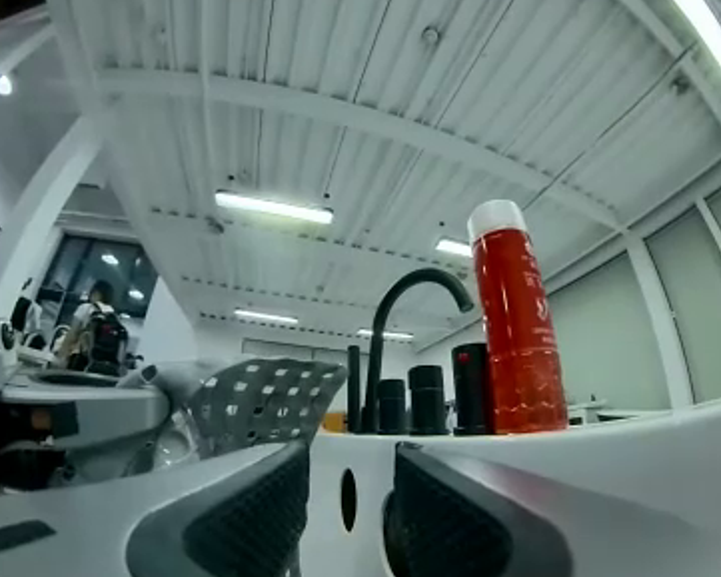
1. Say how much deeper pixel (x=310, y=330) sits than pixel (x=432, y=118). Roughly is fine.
3.3 m
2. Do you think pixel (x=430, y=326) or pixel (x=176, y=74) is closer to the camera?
pixel (x=176, y=74)
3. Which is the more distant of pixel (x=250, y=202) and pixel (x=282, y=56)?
pixel (x=250, y=202)
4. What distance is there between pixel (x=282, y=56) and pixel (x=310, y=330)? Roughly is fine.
4.5 m
